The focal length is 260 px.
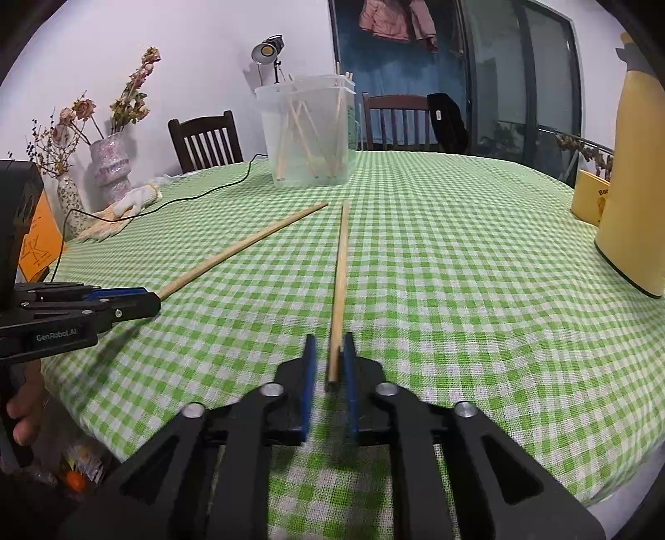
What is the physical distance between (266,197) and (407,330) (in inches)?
12.19

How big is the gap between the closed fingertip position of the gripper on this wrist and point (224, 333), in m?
0.069

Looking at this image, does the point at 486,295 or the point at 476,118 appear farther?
the point at 476,118

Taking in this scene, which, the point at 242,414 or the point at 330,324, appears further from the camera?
the point at 330,324

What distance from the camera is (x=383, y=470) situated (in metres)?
0.077

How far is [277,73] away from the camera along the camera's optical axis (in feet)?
4.693

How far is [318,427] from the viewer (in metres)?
0.097

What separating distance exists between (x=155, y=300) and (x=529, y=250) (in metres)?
0.329

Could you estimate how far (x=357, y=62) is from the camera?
228.3cm

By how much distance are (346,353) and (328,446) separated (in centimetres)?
4.2

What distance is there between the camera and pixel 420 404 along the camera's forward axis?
0.226 ft

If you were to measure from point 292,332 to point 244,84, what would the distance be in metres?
1.945

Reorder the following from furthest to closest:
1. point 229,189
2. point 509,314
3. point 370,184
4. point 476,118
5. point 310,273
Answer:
point 476,118 > point 229,189 > point 370,184 > point 310,273 > point 509,314

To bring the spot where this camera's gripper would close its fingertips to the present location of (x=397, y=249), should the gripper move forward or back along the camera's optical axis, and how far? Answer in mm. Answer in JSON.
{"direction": "forward", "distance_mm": 82}

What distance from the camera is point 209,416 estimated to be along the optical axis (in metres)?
0.063

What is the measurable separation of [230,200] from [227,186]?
0.134 meters

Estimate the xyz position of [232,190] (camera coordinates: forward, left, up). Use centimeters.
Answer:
(44.1, 18.4, 16.1)

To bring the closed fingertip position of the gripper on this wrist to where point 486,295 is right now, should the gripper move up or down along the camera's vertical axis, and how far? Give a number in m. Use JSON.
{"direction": "up", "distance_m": 0.022}

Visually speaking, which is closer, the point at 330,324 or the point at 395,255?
the point at 330,324

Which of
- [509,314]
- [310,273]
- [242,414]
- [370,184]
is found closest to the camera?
[242,414]

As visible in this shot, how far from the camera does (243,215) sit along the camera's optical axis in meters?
0.317

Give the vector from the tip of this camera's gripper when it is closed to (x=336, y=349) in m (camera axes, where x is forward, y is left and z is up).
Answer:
(0.001, -0.003, -0.002)

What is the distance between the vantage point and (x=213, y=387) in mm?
115

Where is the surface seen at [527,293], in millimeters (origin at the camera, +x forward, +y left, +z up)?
(147, -146, -14)

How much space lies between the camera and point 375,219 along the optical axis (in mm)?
263

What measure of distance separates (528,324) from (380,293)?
104 mm

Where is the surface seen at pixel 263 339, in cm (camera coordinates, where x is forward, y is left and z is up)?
(14.2, 3.8, -3.7)
